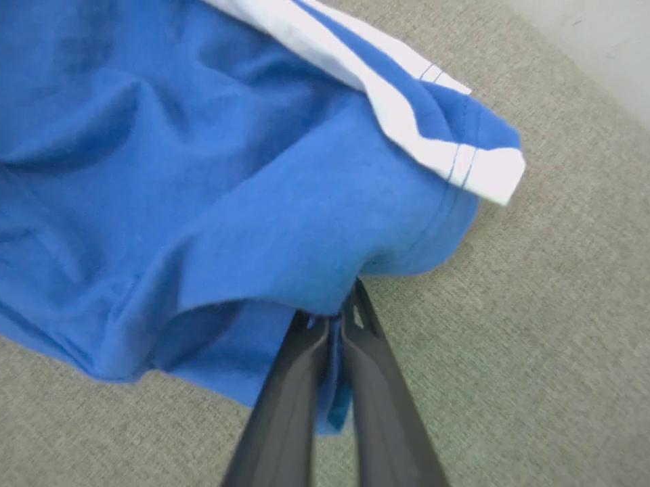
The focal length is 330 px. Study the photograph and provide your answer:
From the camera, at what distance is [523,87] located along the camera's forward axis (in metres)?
0.16

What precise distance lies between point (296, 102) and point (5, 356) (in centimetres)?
15.1

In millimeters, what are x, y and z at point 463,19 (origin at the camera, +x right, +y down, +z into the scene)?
(73, -118, 170)

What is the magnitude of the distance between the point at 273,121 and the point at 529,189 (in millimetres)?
118

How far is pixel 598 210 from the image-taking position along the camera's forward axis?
0.15 meters

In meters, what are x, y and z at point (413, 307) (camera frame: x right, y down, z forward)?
(0.036, 0.027, 0.137)

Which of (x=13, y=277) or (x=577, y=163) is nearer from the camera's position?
(x=13, y=277)

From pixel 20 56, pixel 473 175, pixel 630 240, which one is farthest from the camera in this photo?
pixel 630 240

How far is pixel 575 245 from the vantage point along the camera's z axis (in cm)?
14.7

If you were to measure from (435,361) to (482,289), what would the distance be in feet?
0.12

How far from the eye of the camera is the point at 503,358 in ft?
0.44

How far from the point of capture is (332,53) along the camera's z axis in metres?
0.12

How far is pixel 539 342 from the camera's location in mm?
137

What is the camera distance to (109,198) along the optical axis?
4.84 inches

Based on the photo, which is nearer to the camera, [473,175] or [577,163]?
[473,175]

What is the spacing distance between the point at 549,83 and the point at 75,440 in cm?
26.8

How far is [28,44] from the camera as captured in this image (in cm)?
12.9
